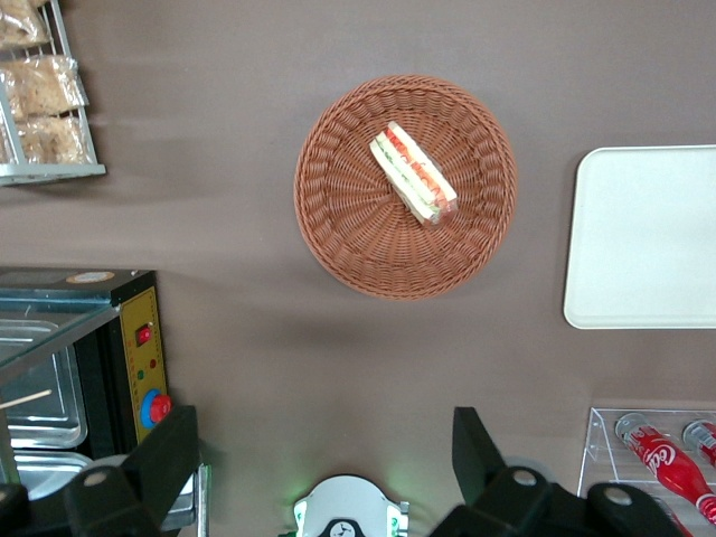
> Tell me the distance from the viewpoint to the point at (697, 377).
approx. 0.677 metres
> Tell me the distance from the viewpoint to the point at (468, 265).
approx. 0.605 metres
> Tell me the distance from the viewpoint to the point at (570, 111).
approx. 0.590 metres
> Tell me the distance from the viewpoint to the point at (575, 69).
approx. 0.577 metres
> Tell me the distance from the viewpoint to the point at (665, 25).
approx. 0.559 metres
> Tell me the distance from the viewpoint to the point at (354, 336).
approx. 0.687 metres
